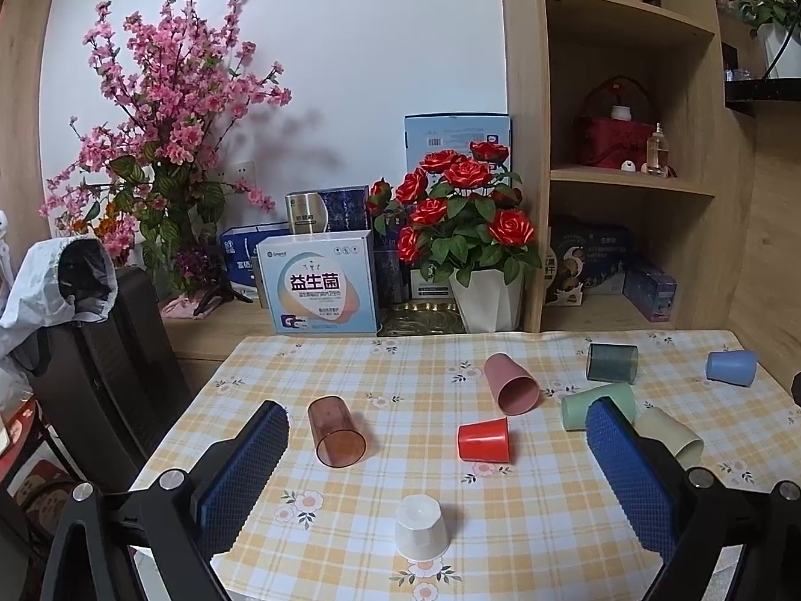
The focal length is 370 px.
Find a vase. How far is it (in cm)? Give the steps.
Location: (489, 306)
Endpoints: (457, 302), (521, 299)
Size in the image = sqrt((521 - 457)^2 + (302 - 299)^2) = 64 px
Actual size: about 13.6 cm
Depth = focal length * actual size / size in the image = 370 * 13.6 / 64 = 78.6 cm
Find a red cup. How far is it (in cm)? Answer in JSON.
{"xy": [482, 442], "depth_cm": 45.3}
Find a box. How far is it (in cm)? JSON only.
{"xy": [318, 279], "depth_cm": 83.0}
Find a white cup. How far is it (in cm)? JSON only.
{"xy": [418, 523], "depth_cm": 32.5}
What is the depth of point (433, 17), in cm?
81.7
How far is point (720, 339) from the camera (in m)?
0.699
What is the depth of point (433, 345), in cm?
76.9
